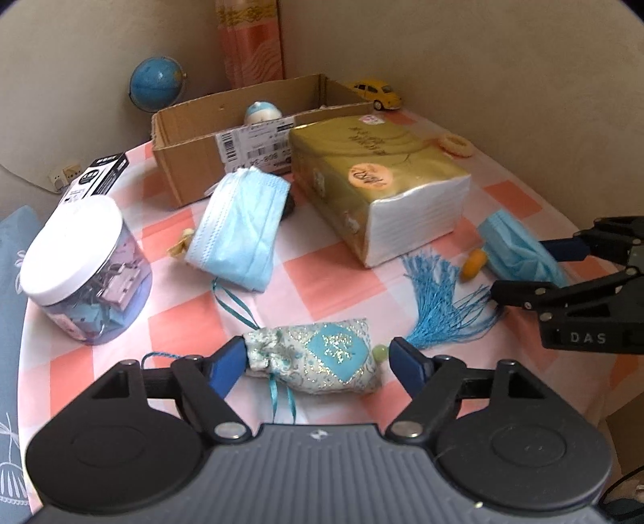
Of the point at (257,343) and the point at (175,328), the camera is closer to the point at (257,343).
Looking at the point at (488,273) and the point at (565,355), what sits nearer the lens is the point at (565,355).
Seen from the camera, the point at (482,99) lies at a depth of 30.4 cm.
Seen from the camera, of the point at (422,235) and the point at (413,48) the further one is the point at (413,48).
distance from the point at (422,235) to the point at (488,273) is roughly 6.2 cm
